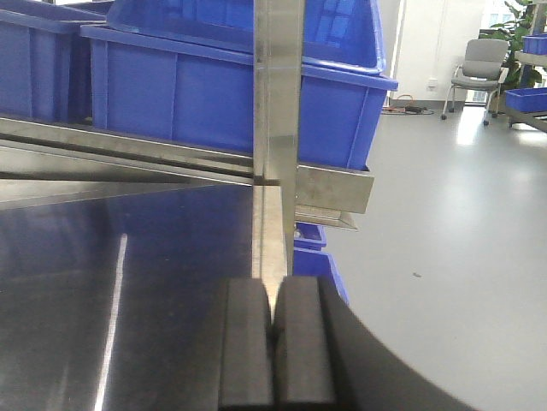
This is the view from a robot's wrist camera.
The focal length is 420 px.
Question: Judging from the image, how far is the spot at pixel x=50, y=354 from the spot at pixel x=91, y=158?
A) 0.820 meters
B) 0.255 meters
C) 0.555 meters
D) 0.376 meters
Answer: D

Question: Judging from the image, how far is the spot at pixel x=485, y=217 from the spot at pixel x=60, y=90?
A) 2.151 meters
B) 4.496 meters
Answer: A

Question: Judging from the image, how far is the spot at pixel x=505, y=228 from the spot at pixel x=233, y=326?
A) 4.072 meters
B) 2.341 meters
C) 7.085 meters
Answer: B

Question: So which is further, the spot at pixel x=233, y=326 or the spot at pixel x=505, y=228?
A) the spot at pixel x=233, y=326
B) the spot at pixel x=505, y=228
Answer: B

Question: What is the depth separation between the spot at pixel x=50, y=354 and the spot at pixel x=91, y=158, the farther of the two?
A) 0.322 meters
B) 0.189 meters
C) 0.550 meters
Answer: A

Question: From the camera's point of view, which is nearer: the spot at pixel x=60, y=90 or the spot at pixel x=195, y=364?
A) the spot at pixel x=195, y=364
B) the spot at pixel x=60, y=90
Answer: A

